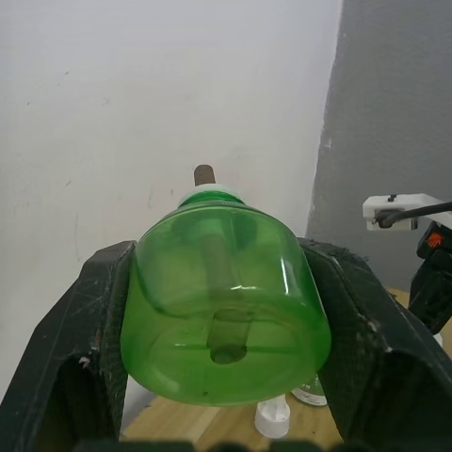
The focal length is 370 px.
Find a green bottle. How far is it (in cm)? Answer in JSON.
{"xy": [225, 327], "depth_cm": 6.8}
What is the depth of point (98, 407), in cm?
6.5
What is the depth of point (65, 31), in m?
0.23
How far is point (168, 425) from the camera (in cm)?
32.1
